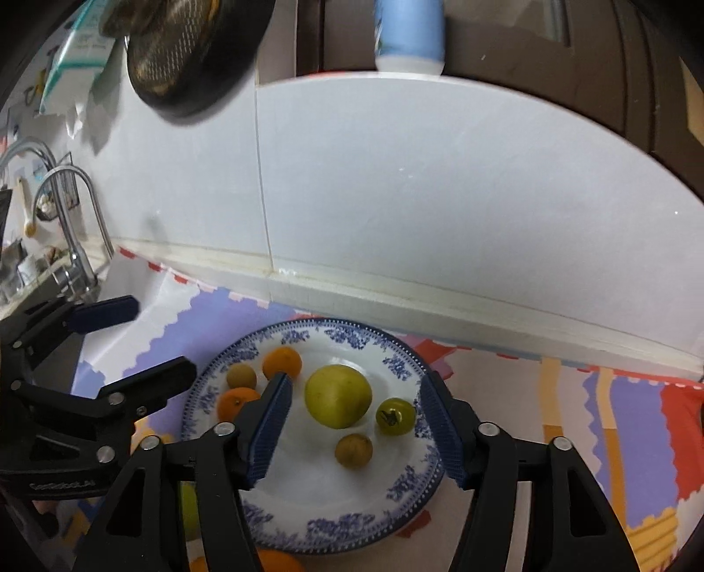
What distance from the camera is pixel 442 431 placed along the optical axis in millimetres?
83

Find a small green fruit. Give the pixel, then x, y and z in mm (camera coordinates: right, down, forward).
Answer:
(396,416), at (29, 82, 181)

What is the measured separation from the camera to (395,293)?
26.5 centimetres

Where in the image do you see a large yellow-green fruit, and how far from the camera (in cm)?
[338, 396], 17.7 cm

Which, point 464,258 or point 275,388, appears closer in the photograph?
point 275,388

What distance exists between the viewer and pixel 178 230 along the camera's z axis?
1.036 ft

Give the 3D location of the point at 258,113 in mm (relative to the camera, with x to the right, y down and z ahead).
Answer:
(-89, -174, 192)

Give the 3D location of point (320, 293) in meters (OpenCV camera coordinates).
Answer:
(-0.037, -0.010, 0.278)

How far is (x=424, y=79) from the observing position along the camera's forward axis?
144 millimetres

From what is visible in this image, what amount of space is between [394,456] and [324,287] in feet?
0.576

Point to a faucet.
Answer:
(67,224)

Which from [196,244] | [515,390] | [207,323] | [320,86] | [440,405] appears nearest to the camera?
[440,405]

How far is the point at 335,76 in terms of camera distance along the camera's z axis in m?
0.161

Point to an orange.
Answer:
(273, 561)

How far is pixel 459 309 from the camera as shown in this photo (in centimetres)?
24.8

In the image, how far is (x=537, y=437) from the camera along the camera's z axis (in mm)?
178

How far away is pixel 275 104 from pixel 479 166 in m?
0.180

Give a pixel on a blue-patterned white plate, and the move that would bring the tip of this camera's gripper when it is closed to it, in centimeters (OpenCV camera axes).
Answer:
(396,506), offset (2.5, 9.6, 0.9)

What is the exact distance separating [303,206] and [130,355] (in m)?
0.271

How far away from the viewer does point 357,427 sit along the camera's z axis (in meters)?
0.197

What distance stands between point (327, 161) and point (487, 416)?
259 mm

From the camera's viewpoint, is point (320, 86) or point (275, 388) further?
point (320, 86)
